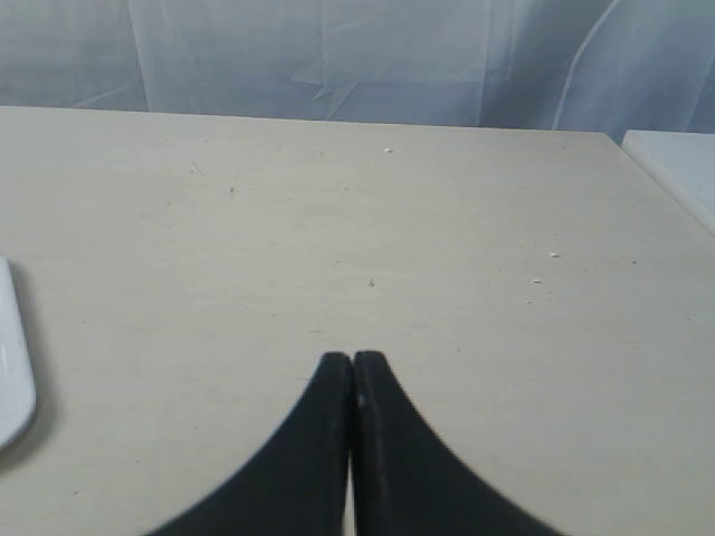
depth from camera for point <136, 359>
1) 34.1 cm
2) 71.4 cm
1
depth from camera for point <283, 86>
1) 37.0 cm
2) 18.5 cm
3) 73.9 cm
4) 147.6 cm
3
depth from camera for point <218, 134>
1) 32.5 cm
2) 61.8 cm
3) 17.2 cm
2
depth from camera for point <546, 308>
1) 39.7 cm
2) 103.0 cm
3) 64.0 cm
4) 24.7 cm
1
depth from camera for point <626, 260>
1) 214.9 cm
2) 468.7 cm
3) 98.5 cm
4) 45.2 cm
4
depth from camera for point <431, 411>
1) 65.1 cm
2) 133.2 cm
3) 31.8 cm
3
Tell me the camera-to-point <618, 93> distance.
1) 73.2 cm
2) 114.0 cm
1
